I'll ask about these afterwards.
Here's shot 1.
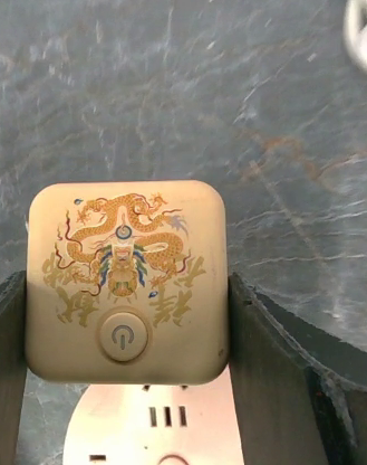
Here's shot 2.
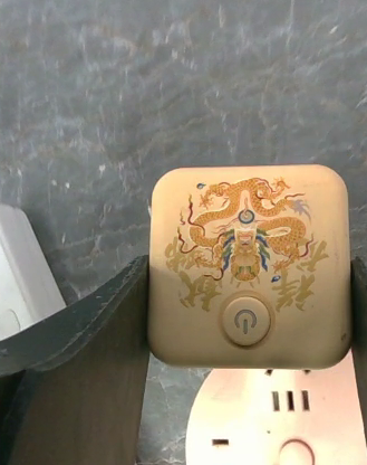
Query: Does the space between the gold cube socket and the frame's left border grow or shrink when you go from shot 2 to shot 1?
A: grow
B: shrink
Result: B
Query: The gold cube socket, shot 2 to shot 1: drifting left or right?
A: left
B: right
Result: A
